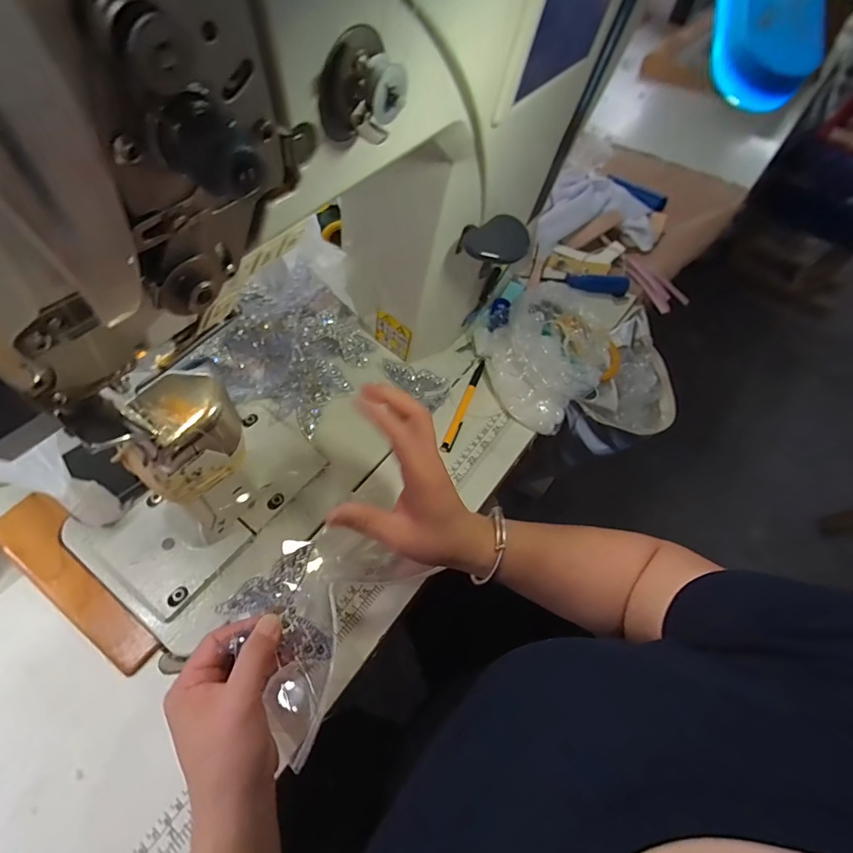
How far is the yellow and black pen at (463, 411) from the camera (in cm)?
52.4
